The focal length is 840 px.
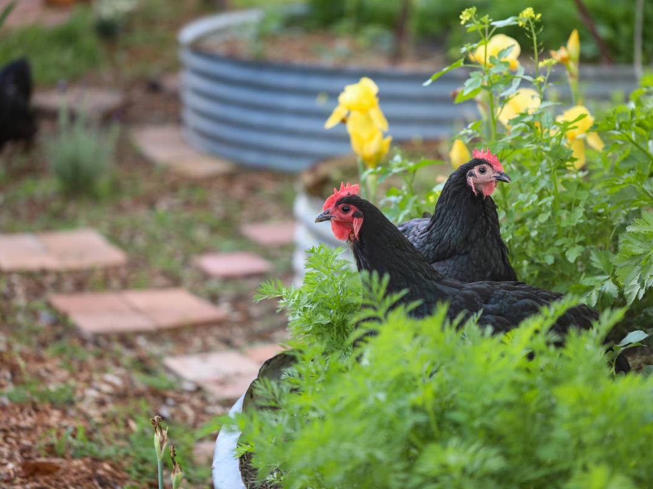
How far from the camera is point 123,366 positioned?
11.7 feet

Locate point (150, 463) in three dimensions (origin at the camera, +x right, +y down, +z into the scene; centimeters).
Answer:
(-58, 72, 279)

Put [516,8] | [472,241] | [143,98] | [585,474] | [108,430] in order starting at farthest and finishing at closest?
1. [143,98]
2. [516,8]
3. [108,430]
4. [472,241]
5. [585,474]

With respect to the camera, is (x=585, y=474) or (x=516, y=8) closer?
(x=585, y=474)

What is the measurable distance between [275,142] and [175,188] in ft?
2.70

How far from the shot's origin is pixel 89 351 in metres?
3.68

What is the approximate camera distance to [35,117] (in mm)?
6447

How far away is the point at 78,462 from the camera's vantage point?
2612 millimetres

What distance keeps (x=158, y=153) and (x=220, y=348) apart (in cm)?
325

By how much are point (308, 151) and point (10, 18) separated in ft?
17.3

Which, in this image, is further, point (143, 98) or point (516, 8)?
point (143, 98)

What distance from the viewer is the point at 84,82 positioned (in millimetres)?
8624

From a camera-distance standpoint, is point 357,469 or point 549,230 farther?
point 549,230

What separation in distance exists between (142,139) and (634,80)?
4.02 m

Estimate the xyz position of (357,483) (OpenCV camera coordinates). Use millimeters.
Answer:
(46, 353, 1237)

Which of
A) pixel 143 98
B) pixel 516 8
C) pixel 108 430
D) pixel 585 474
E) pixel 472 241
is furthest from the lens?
pixel 143 98

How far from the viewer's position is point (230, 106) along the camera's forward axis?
6432 millimetres

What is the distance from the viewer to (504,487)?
1.18 m

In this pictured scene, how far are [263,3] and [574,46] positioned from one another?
857 cm

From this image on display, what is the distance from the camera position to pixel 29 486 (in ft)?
7.87

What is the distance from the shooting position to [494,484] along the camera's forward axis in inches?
44.9

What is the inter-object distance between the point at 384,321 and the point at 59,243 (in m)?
4.04

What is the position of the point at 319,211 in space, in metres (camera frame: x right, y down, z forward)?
(-0.03, -0.15, 3.73)
